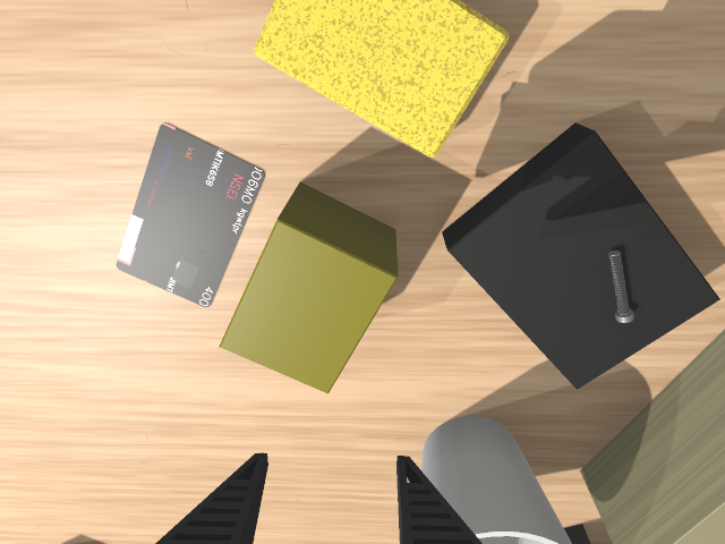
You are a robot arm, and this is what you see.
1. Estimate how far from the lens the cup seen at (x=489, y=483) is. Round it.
25 cm
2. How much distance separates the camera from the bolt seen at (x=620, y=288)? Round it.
23 cm
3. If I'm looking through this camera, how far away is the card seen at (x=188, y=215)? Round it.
26 cm
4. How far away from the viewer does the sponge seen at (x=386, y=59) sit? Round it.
20 cm
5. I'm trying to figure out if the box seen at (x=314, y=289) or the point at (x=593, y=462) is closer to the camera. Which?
The box seen at (x=314, y=289)
